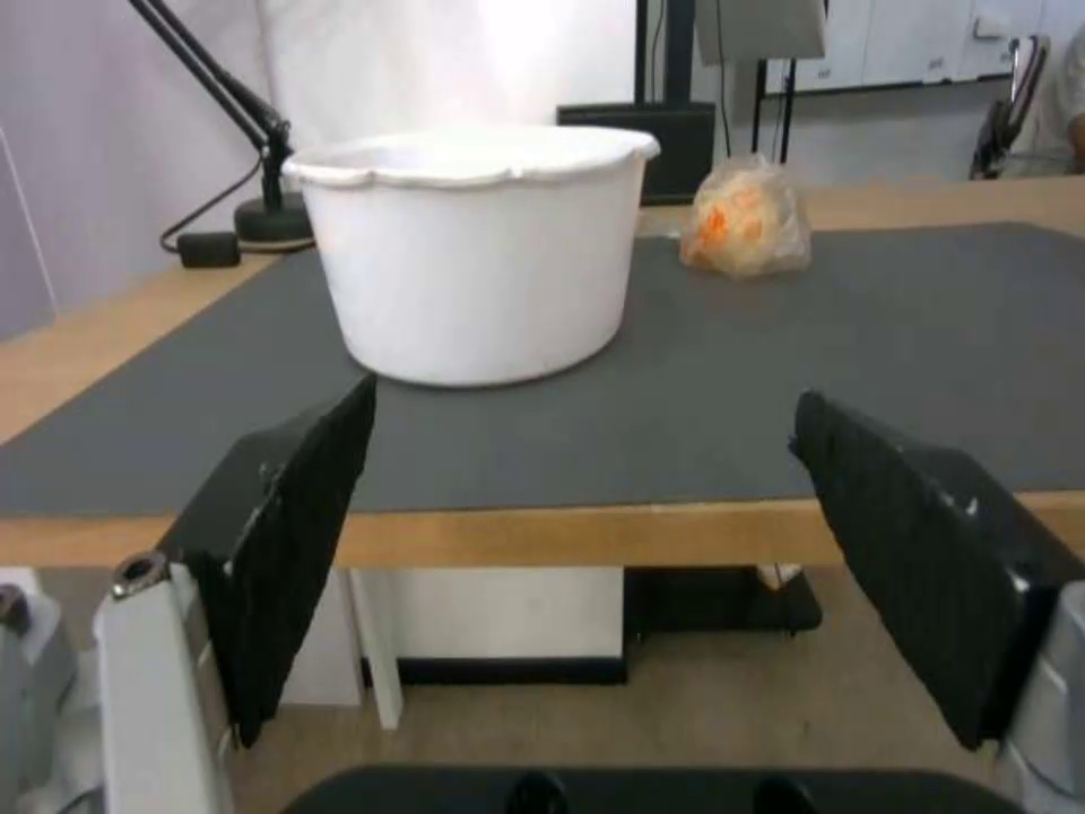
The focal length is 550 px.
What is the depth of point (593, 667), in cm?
110.5
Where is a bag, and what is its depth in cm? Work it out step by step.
Position in the image: (747, 230)
Edge pixels: (687, 226), (804, 207)
Size in the image = √((804 - 687)² + (226 - 207)²) = 119 px
Actual size ≈ 9.2 cm
Depth = focal length · actual size / size in the image = 550 · 9.2 / 119 = 42.5 cm
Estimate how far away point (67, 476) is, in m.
0.253
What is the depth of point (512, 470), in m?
0.253
